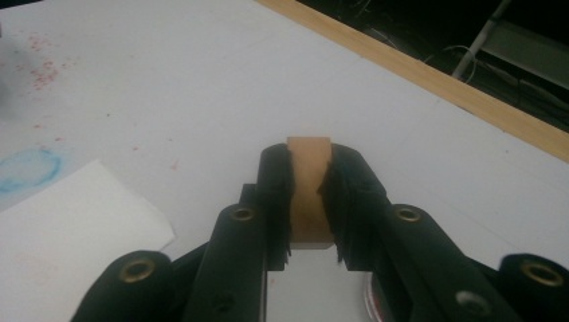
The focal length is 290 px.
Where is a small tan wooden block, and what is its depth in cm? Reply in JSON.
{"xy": [310, 149], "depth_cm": 9.7}
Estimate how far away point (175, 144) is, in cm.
27.8
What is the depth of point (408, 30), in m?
1.584
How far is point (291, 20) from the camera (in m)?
0.457
